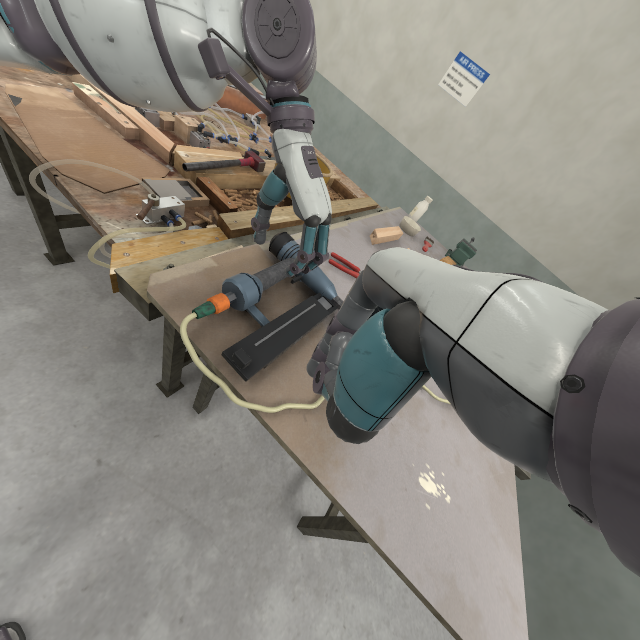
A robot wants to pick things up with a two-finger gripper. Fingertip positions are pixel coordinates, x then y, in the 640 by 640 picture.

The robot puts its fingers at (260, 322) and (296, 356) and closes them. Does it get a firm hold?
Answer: Yes

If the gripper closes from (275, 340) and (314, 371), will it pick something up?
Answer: No

